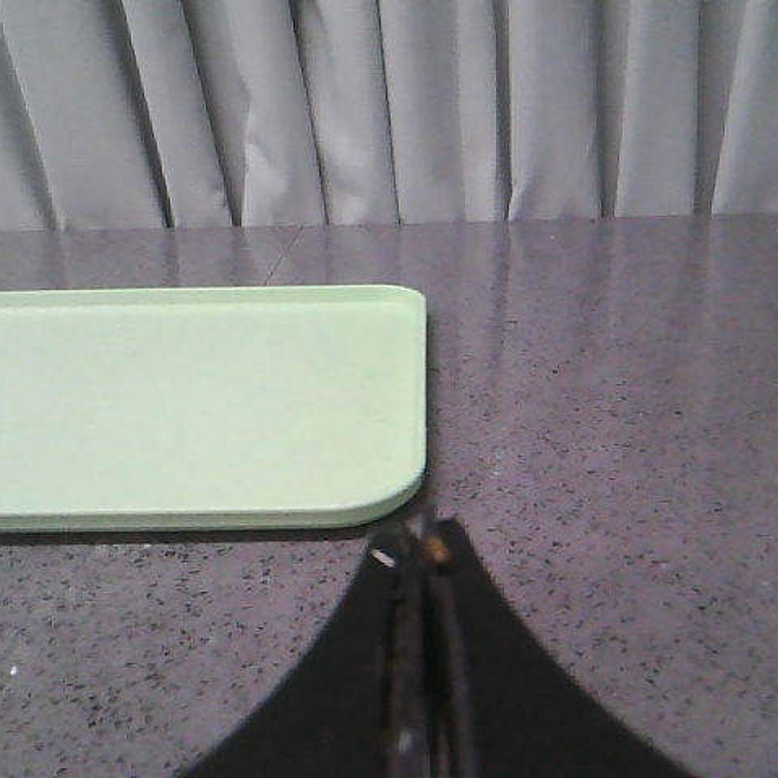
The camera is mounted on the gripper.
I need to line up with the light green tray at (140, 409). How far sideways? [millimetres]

left 132

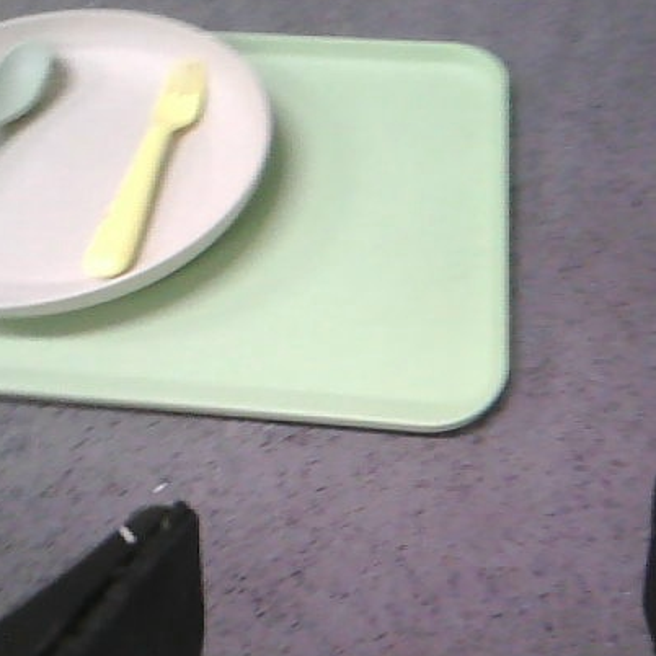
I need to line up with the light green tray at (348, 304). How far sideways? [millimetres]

left 31

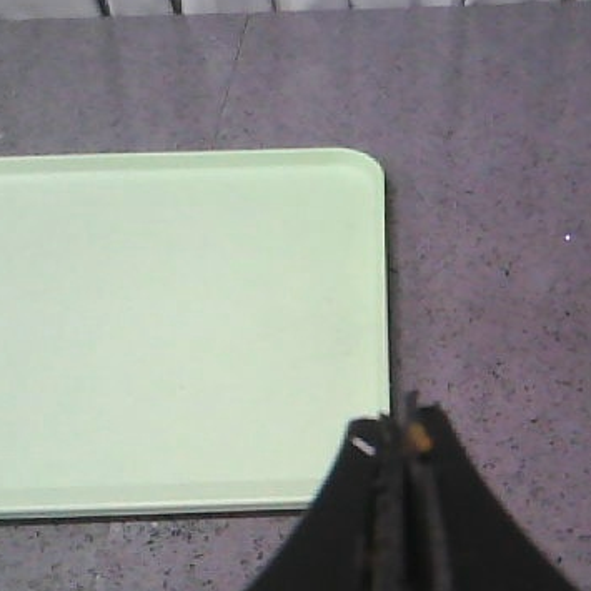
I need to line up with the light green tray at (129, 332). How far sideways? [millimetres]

left 137

